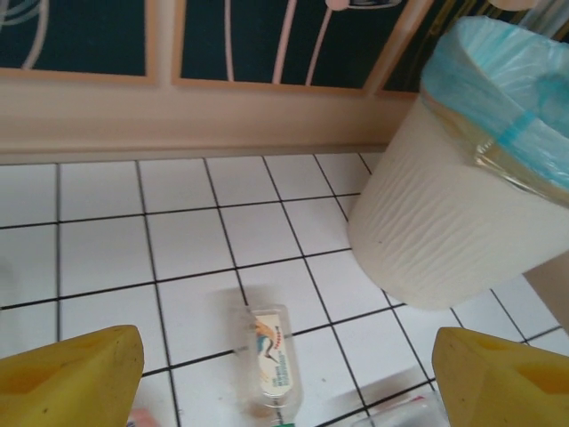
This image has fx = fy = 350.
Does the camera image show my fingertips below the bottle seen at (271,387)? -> No.
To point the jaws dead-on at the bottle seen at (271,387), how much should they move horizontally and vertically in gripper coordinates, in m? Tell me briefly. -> The gripper should go 0.013 meters left and 0.217 meters down.
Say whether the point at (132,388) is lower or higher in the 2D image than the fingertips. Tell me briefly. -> The point at (132,388) is lower in the 2D image.
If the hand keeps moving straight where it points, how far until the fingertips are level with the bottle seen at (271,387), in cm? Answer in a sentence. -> Moving straight along its axis, the tool tip reaches the level of the bottle seen at (271,387) after 15.3 centimeters.
